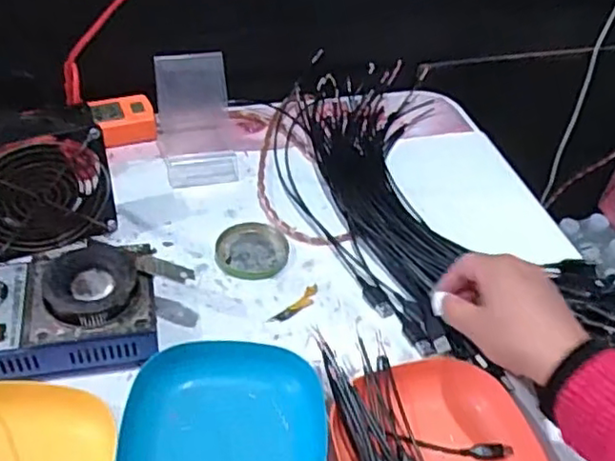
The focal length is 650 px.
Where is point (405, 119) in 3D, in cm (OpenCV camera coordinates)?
(11.8, -13.3, 77.6)

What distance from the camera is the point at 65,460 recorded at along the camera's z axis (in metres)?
0.431

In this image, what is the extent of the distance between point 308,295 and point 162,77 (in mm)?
281

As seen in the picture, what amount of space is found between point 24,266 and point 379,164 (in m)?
0.371

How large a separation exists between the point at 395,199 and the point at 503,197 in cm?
12.7

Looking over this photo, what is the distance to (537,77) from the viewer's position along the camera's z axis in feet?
2.878

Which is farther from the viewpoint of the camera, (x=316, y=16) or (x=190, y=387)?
(x=316, y=16)

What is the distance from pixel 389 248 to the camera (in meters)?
0.606

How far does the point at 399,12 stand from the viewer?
0.785 metres

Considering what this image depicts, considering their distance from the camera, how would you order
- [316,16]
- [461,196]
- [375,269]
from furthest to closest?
1. [316,16]
2. [461,196]
3. [375,269]

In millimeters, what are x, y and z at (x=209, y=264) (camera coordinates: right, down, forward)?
(-89, 31, 586)

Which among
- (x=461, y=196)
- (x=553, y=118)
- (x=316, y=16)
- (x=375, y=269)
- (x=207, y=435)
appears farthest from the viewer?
(x=553, y=118)

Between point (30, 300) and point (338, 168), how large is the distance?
33.8 cm

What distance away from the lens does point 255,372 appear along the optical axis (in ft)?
1.581

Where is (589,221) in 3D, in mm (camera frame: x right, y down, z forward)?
(484, -16, 1108)

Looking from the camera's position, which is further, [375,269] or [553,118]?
[553,118]

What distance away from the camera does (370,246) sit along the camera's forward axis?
610 mm

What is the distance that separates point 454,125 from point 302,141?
0.194 m

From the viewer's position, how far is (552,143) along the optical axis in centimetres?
96.7

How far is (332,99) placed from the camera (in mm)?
780

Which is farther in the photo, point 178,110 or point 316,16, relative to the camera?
point 316,16

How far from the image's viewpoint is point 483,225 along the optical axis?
65.2 cm

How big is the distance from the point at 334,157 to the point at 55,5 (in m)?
0.326
